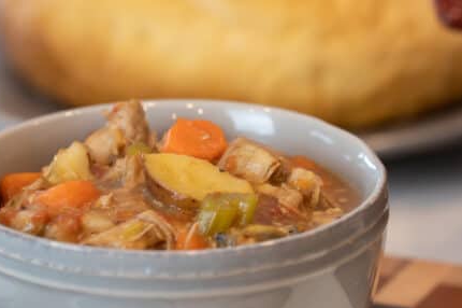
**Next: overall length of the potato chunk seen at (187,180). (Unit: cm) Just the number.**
3.4

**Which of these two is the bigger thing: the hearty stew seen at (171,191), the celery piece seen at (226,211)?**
hearty stew

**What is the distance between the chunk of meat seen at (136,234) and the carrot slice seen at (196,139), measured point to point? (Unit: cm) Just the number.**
7.1

